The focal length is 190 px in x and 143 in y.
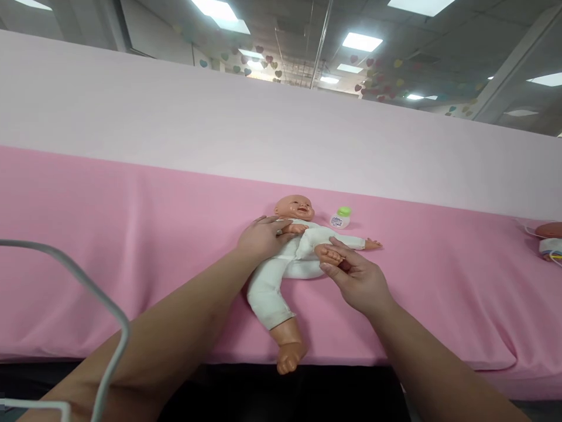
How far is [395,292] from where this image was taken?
375 mm

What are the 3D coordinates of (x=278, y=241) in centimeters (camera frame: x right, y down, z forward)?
(-0.5, 8.4, 38.9)

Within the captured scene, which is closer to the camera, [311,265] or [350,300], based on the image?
[350,300]

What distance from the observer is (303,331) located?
300mm

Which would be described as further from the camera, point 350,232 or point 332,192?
point 332,192

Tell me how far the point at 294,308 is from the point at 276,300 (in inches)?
2.33

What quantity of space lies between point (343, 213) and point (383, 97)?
208.7 centimetres

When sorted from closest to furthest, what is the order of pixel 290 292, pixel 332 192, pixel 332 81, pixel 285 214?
pixel 290 292 < pixel 285 214 < pixel 332 192 < pixel 332 81

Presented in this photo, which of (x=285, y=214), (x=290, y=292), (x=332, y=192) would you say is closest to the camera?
(x=290, y=292)

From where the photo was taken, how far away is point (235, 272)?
12.66 inches

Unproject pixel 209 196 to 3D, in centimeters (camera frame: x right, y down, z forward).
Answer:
(-24.9, -6.9, 68.8)

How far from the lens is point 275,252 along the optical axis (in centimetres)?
38.2

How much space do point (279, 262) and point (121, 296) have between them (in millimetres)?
268

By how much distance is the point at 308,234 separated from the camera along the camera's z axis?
1.242 feet

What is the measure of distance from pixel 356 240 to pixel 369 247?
5.3 centimetres

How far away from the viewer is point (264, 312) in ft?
0.959

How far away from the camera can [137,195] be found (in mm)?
658

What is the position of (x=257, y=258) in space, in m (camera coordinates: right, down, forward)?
(-0.043, 0.117, 0.355)

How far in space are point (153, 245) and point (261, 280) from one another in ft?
0.942

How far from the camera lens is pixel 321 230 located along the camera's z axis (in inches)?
14.82

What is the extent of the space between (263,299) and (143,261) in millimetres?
275

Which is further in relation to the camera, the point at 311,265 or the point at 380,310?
the point at 311,265

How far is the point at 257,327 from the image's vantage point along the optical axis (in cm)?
30.9
